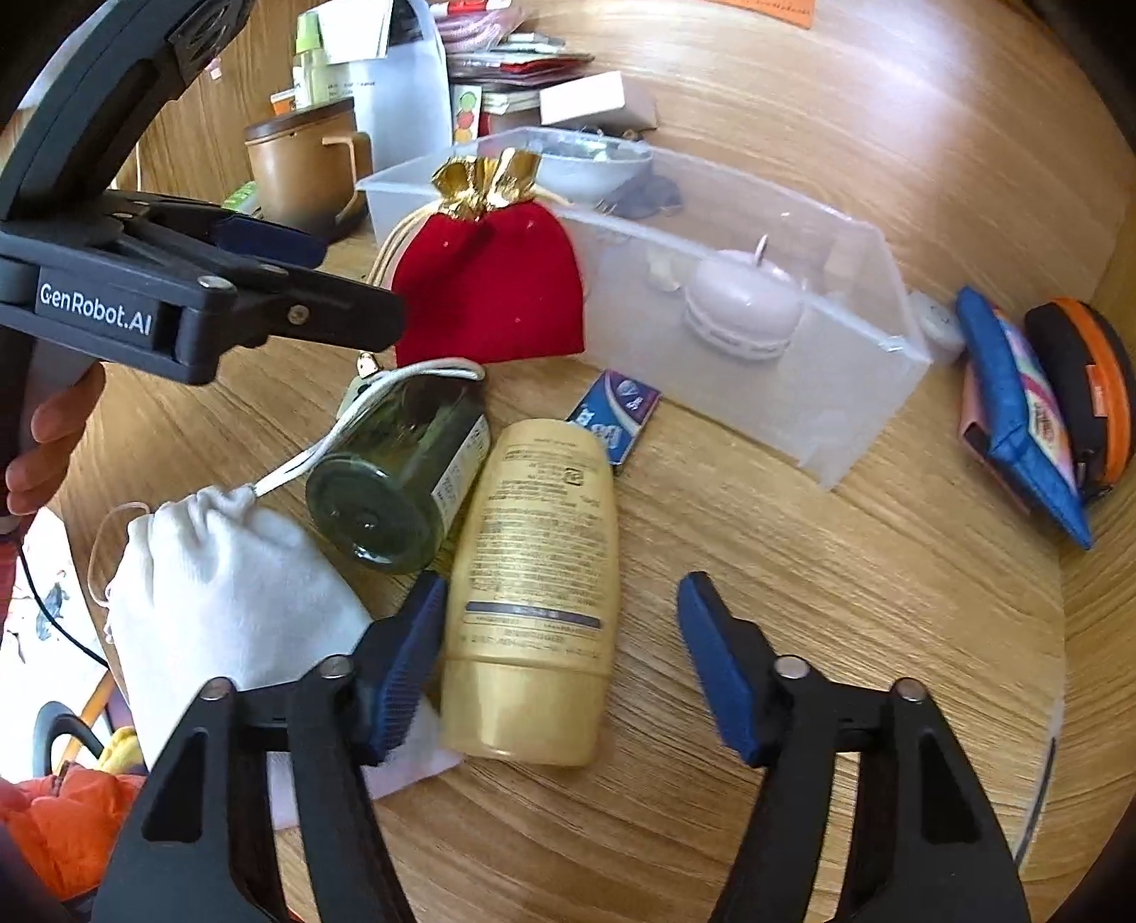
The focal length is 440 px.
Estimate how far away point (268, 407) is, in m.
0.176
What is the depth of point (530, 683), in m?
0.097
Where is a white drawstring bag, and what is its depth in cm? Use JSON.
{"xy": [221, 604], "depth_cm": 7.6}
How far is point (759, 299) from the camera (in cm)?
12.8
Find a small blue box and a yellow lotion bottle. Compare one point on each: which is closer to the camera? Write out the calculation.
Small blue box: pixel (615, 412), depth ≈ 17.4 cm
Yellow lotion bottle: pixel (540, 569), depth ≈ 11.3 cm
Depths: 11.3 < 17.4
Closer to the camera: yellow lotion bottle
